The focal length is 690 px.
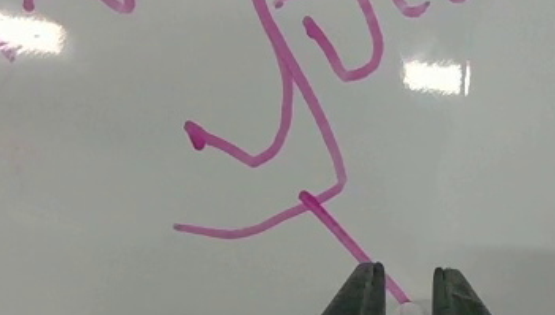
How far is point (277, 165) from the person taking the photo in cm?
18.0

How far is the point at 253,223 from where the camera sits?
0.182m

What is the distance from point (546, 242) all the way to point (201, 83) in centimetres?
9.9

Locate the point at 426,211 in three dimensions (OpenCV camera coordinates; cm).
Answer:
(3.9, 1.4, 17.7)

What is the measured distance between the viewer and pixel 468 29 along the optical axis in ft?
0.563

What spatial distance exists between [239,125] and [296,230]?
0.100 feet

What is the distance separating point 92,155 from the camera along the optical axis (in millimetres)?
185

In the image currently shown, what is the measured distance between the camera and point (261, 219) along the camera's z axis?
0.596 feet

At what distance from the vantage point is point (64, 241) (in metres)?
0.187

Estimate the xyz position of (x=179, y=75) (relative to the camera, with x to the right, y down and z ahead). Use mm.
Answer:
(-23, -20, 181)

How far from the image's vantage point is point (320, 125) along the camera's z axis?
0.178 metres

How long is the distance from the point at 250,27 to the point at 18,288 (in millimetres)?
89

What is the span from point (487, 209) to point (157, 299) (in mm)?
90

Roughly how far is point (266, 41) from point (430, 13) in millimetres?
42

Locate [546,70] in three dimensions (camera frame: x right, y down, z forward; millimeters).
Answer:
(70, -23, 170)

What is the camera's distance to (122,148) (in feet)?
0.603

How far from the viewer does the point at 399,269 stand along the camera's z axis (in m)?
0.179

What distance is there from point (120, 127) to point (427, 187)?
7.9 centimetres
